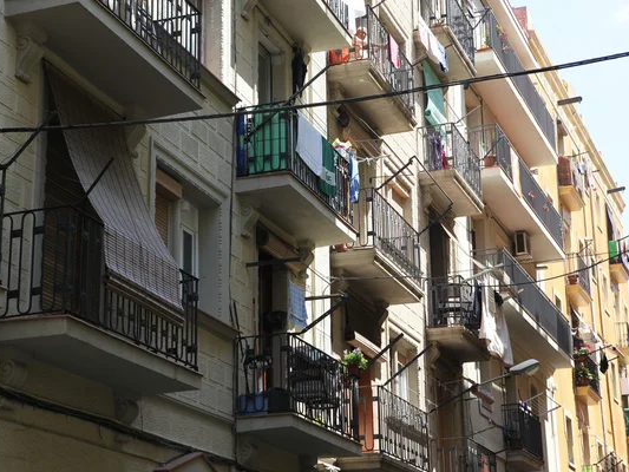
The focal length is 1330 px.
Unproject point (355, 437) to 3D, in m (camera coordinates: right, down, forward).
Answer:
(0.54, 2.63, 17.34)

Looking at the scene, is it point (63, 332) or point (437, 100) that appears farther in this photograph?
point (437, 100)

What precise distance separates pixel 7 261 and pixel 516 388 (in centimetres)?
2024

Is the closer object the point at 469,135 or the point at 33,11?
the point at 33,11

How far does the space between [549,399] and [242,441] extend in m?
19.1

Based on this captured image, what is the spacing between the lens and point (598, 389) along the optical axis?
39.6 metres

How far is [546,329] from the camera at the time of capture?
103ft

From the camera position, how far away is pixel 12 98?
11927 mm

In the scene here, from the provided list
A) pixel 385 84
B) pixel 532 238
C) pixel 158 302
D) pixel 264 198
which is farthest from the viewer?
pixel 532 238

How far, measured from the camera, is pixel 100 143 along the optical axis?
525 inches

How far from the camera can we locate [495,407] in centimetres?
2845

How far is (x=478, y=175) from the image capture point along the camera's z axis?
89.2 feet

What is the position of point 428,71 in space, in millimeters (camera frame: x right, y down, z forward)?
(2251, -3238, 26130)

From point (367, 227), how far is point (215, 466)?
22.1 ft

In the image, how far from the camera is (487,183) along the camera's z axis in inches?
1155

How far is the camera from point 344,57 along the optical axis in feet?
68.1

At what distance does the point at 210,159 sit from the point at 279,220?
198 cm

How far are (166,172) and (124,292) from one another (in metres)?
3.00

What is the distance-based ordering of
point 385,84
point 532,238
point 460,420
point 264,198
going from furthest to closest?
point 532,238 > point 460,420 > point 385,84 > point 264,198

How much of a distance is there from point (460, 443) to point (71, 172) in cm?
1354

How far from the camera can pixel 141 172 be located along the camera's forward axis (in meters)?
14.2

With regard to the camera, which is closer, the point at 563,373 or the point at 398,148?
the point at 398,148

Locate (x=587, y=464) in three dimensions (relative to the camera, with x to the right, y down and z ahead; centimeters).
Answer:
(761, 638, 3709)
